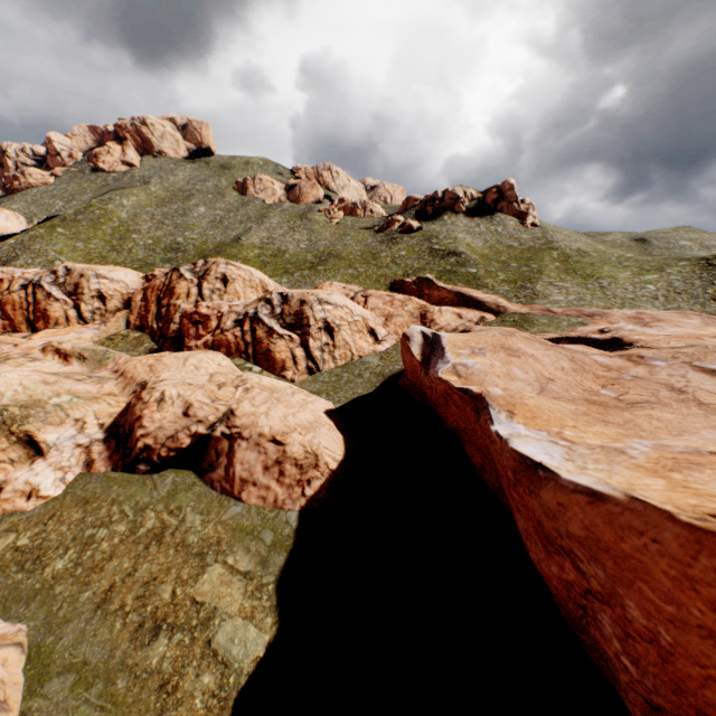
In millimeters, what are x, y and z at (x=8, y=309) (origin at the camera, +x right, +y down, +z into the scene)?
(-40192, -5595, 41156)

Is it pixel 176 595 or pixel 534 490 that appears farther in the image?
pixel 176 595

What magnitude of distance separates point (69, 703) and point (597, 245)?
80663 mm

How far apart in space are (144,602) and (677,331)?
38397 mm

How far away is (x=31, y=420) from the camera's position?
21219mm

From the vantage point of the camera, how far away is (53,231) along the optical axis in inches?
2564

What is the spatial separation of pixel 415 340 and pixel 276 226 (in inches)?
2561

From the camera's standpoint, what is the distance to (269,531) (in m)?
17.0

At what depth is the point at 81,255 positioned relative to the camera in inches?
2437

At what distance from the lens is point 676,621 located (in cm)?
703

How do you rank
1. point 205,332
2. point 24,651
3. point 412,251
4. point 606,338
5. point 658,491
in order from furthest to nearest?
point 412,251 → point 205,332 → point 606,338 → point 24,651 → point 658,491

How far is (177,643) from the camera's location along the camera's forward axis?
13062 millimetres

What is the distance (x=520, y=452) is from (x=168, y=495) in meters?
18.0

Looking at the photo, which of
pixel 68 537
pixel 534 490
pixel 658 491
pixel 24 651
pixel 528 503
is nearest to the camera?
pixel 658 491

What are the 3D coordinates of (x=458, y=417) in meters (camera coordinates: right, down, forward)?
(4.79, 2.86, 17.12)

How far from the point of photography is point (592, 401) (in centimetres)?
1573

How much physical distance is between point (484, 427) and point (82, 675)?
16.6 meters

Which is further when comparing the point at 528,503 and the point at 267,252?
the point at 267,252

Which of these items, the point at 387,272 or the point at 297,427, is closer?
the point at 297,427

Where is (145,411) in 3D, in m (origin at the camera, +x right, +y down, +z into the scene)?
(-12.67, 3.18, 21.39)

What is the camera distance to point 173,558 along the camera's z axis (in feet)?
53.0

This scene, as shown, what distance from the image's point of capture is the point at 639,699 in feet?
26.7

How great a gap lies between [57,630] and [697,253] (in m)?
89.2
